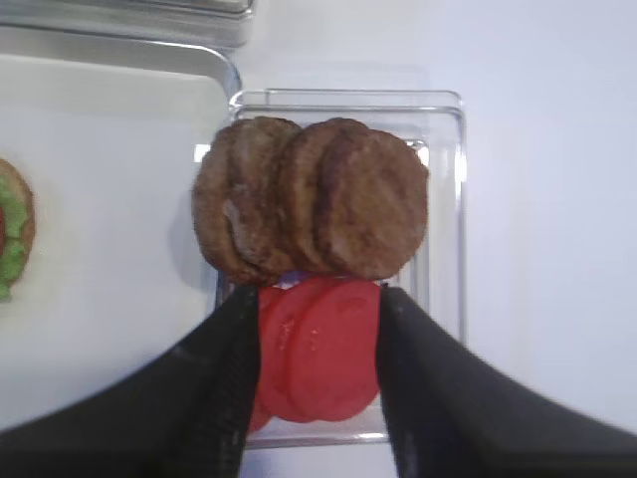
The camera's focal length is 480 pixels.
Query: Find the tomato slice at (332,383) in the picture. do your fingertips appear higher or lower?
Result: Higher.
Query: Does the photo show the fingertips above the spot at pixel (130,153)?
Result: No.
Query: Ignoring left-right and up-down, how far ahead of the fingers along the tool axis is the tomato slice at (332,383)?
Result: 4.7in.
